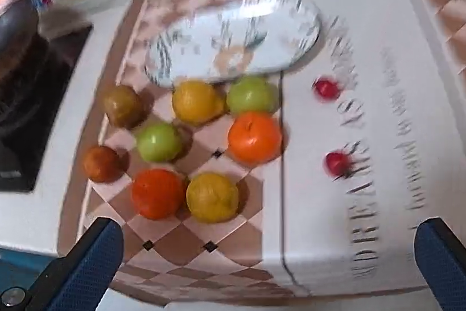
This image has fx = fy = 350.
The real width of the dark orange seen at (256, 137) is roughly 6.4 cm.
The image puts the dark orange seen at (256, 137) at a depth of 40.5 cm.
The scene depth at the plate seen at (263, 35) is 53.8 cm.
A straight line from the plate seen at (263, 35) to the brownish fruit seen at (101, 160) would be 30.5 cm long.
